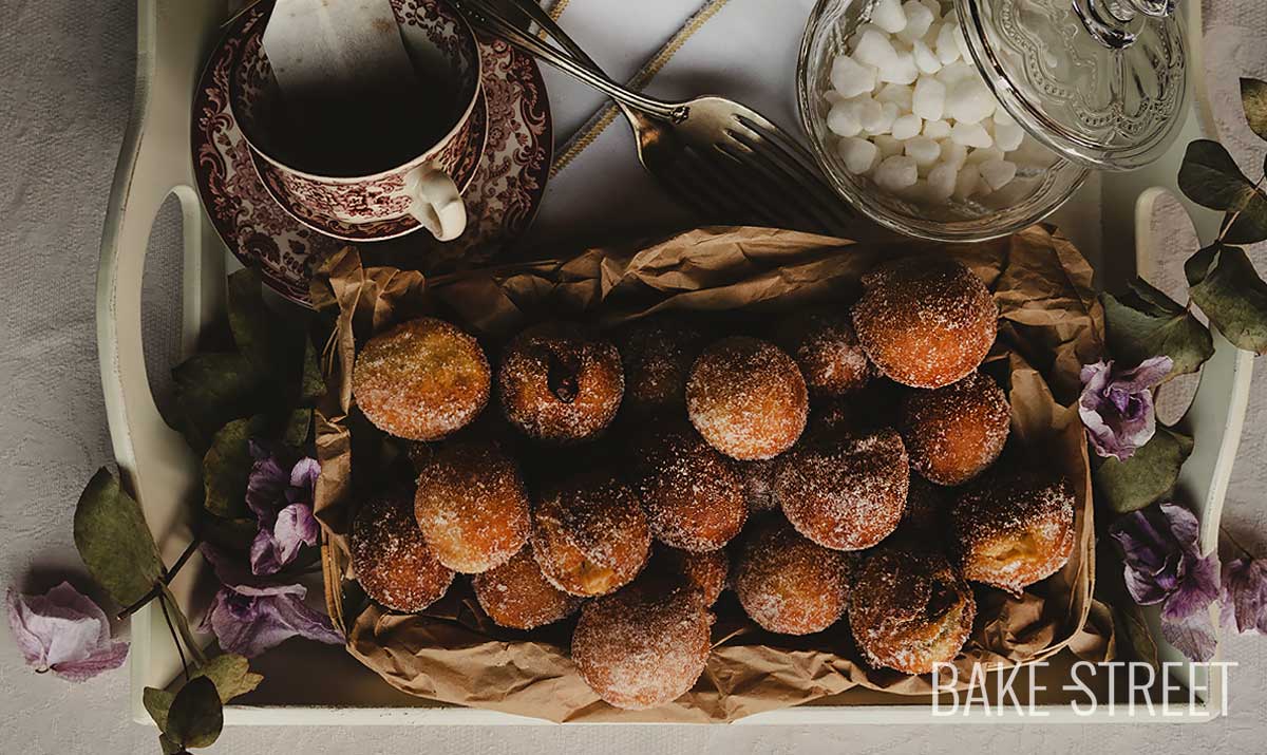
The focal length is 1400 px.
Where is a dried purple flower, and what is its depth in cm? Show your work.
Position in the image: (1171, 572)
Endpoints: (1145, 509), (1206, 659)
Span in pixels = √((1206 − 1145)² + (659 − 509)²) = 162 px
Physical span ≈ 6.5 cm
Depth = focal length × physical span ÷ span in pixels = 1400 × 6.5 ÷ 162 = 56.2 cm
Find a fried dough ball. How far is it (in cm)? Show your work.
Position in the image: (925, 319)
Endpoints: (854, 304), (994, 336)
Span in pixels = √((994 − 854)² + (336 − 304)²) = 144 px
Physical span ≈ 5.4 cm
Depth = focal length × physical span ÷ span in pixels = 1400 × 5.4 ÷ 144 = 52.5 cm
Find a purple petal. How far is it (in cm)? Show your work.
Position in the image: (264, 622)
Endpoints: (205, 619), (342, 639)
Span in pixels = √((342 − 205)² + (639 − 619)²) = 138 px
Physical span ≈ 5.6 cm
Depth = focal length × physical span ÷ span in pixels = 1400 × 5.6 ÷ 138 = 56.8 cm
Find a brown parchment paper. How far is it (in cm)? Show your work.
Position in the image: (704, 283)
Endpoints: (318, 505), (1078, 422)
Span in pixels = √((1078 − 318)² + (505 − 422)²) = 765 px
Physical span ≈ 30.0 cm
Depth = focal length × physical span ÷ span in pixels = 1400 × 30.0 ÷ 765 = 54.9 cm
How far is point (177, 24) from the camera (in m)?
0.568
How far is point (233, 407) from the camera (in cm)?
56.8
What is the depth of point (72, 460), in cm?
65.5
